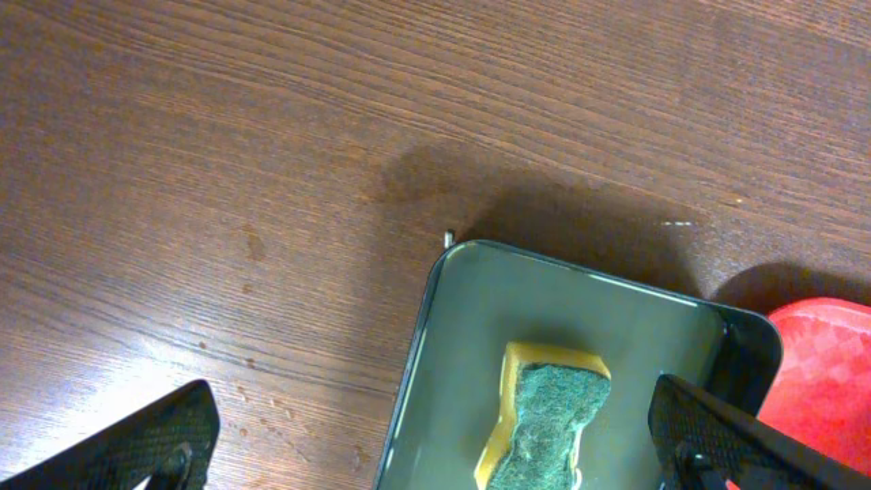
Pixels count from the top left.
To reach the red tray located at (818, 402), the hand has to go right.
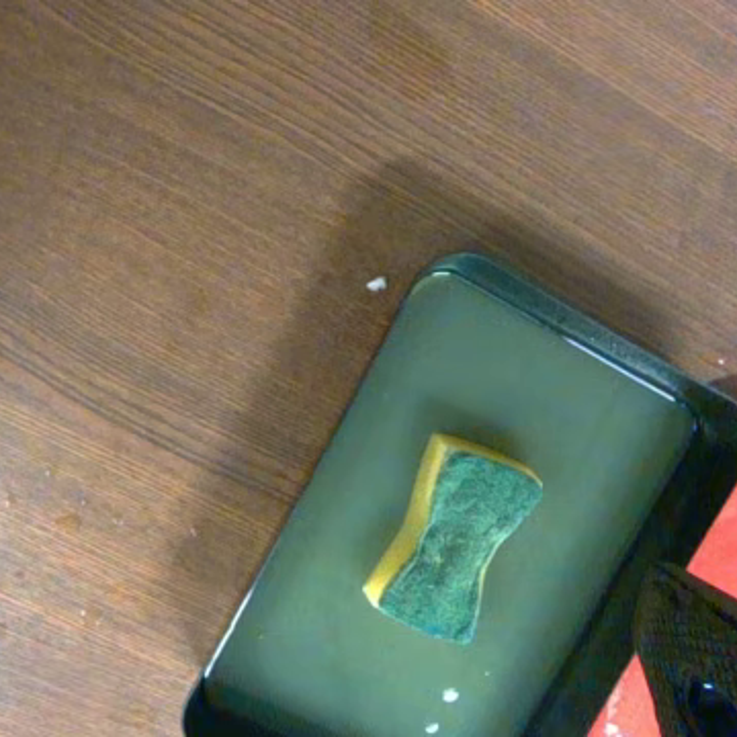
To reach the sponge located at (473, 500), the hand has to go right.
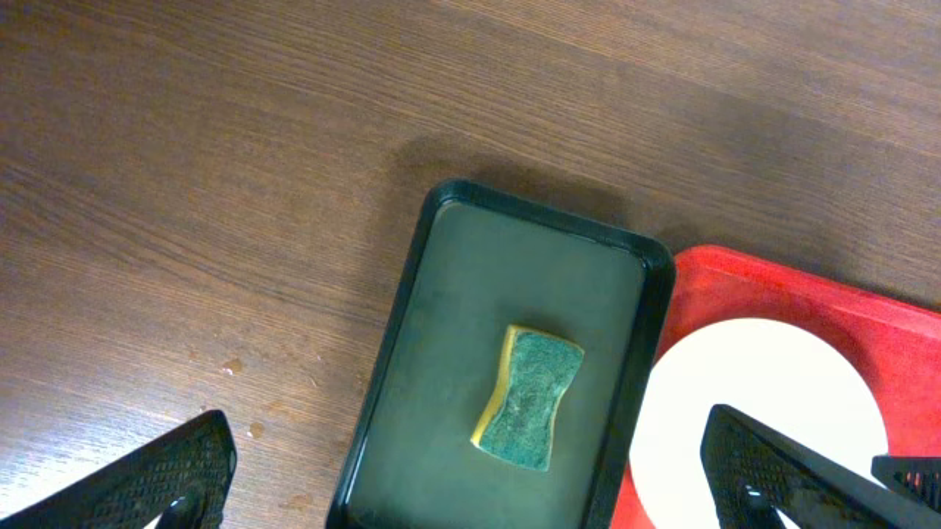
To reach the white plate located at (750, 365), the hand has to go right.
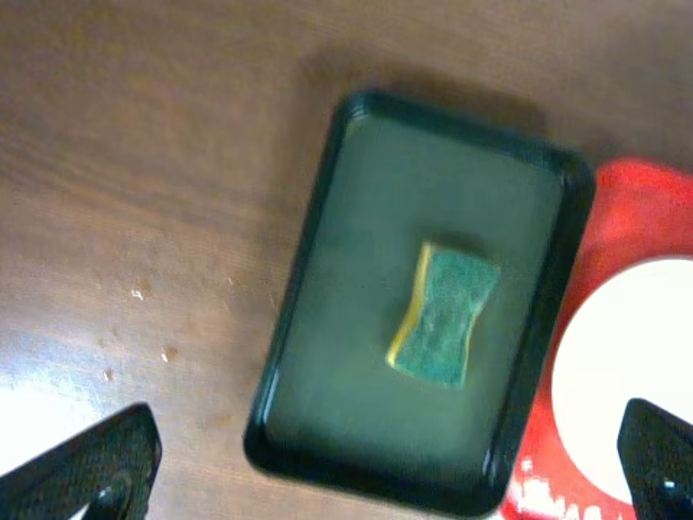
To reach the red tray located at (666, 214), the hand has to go right.
